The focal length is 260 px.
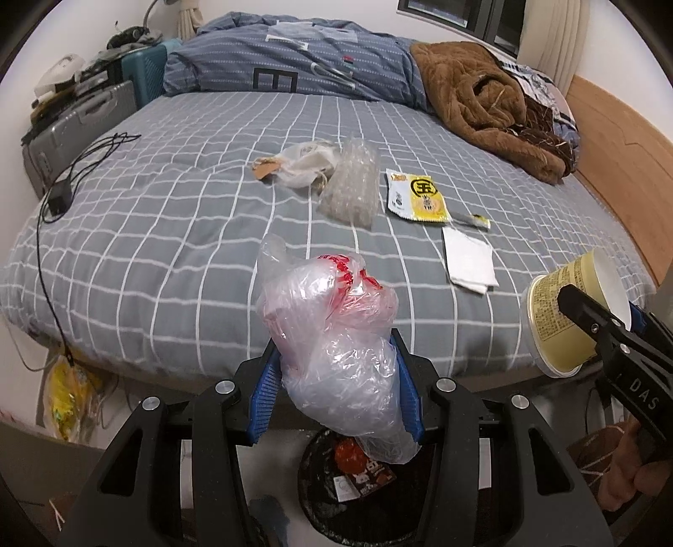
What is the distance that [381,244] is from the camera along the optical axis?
27.7 centimetres

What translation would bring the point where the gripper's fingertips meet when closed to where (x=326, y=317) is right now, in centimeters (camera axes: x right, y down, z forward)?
(-0.2, -2.2, -5.1)

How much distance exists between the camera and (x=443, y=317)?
0.768 ft

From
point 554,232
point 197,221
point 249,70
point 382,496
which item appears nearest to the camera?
point 197,221

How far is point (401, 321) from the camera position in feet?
0.75

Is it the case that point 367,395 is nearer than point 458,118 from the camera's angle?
Yes

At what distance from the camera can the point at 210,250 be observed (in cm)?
24.3

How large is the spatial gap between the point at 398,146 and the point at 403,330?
0.41 metres

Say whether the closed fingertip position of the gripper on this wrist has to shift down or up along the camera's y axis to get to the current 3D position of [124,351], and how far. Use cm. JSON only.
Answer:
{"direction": "down", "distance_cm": 4.2}

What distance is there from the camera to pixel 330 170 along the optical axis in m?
0.31

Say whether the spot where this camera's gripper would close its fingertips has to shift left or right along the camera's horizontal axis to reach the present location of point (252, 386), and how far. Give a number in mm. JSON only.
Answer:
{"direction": "left", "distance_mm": 26}

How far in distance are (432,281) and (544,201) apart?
52.6cm

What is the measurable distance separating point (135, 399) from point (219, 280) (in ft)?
2.26

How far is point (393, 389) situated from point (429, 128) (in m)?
0.79

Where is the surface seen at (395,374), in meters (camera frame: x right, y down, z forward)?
(0.021, 0.034, 0.083)

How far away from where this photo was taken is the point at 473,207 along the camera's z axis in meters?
0.37

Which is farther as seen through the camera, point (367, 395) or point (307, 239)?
point (307, 239)

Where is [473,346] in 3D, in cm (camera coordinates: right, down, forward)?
(14.4, 7.2, 23.2)

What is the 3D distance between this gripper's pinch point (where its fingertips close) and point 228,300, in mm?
124

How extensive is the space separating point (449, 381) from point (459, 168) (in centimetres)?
52.3

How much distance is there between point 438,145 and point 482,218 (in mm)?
327

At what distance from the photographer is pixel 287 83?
2.235 feet

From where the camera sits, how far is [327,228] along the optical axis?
0.28 m

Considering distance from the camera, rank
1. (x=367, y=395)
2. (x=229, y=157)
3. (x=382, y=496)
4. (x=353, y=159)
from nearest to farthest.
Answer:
(x=367, y=395), (x=353, y=159), (x=229, y=157), (x=382, y=496)

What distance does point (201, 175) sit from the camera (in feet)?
1.04

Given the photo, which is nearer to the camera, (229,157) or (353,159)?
(353,159)

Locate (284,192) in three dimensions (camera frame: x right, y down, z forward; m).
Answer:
(-0.062, -0.106, 0.309)
